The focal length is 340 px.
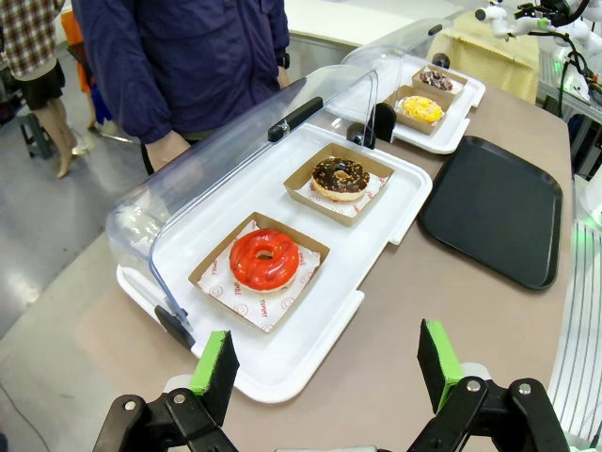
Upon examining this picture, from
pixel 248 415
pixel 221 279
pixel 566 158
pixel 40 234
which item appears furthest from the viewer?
pixel 40 234

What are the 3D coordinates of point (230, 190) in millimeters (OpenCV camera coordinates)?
(-118, -68, 565)

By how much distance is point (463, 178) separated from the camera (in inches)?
23.61

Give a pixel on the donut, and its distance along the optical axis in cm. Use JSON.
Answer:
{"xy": [422, 110], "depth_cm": 68.8}

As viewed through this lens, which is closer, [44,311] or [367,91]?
[367,91]

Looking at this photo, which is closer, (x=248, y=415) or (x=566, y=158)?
(x=248, y=415)

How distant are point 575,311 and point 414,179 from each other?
456 mm

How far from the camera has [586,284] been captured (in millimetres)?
573

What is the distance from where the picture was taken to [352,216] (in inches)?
20.45

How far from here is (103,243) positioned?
161.5 centimetres

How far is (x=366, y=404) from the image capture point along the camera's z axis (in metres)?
0.35

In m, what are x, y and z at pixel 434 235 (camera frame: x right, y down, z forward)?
(0.205, 0.007, 0.499)

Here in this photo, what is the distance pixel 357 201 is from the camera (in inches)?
21.18

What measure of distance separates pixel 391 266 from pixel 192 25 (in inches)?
21.28

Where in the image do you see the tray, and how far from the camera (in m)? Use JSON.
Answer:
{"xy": [496, 208], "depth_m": 0.551}

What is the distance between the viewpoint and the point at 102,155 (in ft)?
7.01

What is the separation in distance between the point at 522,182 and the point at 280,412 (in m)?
0.63

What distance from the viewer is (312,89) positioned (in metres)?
0.43

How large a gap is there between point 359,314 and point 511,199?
1.297ft
